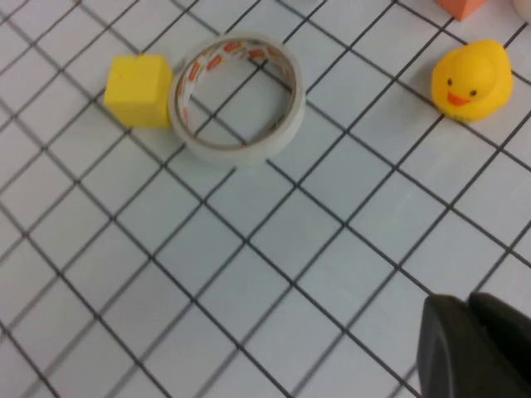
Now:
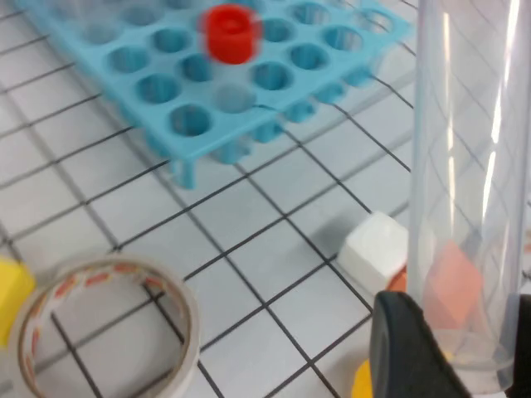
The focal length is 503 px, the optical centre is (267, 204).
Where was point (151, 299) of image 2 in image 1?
[258, 68]
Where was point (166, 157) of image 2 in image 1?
out of view
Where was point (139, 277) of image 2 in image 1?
[244, 53]
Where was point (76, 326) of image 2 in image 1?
[211, 99]
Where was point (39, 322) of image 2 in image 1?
[184, 101]
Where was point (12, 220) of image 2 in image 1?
[137, 38]
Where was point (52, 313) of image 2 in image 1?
[190, 95]
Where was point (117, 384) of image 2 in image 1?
[252, 128]
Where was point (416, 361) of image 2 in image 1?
on the gripper
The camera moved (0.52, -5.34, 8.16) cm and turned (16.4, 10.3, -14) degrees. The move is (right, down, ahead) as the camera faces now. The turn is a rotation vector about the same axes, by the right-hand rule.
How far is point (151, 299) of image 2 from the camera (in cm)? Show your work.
Same point in image 1: (258, 68)
Lens distortion: small
Without the rotation = (258, 68) rotated by (-16.4, -10.3, 14) degrees = (184, 204)
Parallax in y = 204 - 299 = -95 px
Pixels from centre = 204 - 204 = 0 px
Depth = (focal length * move down - pixels from centre * move ahead) / parallax = (503 * (-5.34) - 0 * 8.16) / (-95) = (-2686.02 - 0) / (-95) = -2686.02 / (-95) = 28.3 cm
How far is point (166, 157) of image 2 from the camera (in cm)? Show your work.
Same point in image 1: out of view, so can't triangulate
Depth ~ 35.3 cm
